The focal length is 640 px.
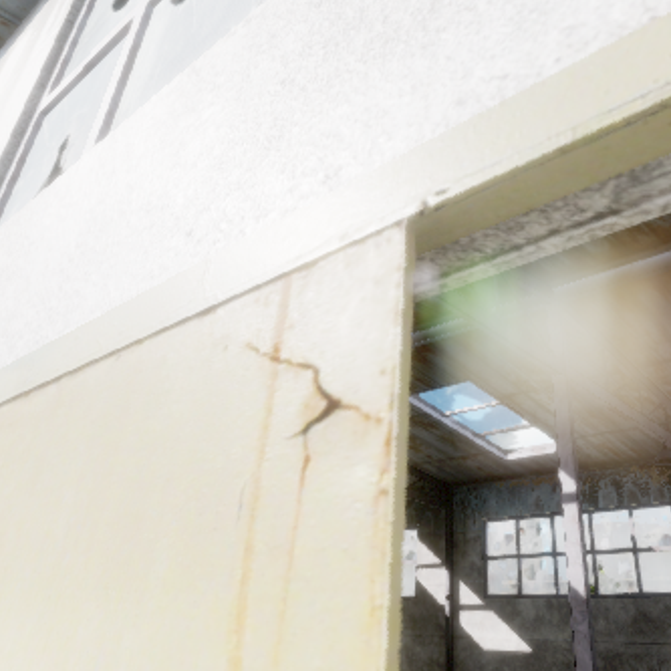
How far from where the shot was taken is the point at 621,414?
1119 cm

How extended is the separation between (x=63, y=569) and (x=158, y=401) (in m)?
0.30

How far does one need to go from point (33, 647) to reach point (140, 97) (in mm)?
5165

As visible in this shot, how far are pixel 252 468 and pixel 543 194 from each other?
502mm

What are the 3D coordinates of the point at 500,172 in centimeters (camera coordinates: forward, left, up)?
(72, -19, 19)

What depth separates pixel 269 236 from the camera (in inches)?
41.5

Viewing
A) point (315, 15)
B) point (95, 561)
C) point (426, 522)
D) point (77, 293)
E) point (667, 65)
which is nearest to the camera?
point (667, 65)

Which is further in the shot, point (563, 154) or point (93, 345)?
point (93, 345)

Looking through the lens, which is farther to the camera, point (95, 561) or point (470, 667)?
point (470, 667)

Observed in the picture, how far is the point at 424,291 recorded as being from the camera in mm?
1058

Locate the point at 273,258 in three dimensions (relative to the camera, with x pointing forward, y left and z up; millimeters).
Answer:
(1018, 94, 125)

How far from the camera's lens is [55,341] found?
62.7 inches

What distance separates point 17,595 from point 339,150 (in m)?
0.94

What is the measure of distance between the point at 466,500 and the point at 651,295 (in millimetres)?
11329

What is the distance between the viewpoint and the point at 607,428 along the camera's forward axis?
14.9 metres

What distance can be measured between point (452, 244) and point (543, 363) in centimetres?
908

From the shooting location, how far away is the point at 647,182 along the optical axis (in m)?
0.75

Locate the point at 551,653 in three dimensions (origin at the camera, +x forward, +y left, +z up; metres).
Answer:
(16.61, -5.47, -7.85)

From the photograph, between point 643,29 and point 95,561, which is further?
point 95,561

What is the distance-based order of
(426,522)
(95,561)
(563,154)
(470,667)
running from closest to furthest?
(563,154)
(95,561)
(470,667)
(426,522)

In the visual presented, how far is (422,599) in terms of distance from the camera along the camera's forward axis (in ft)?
65.4

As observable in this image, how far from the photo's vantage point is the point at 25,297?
2.06 m

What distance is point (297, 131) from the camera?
47.3 inches
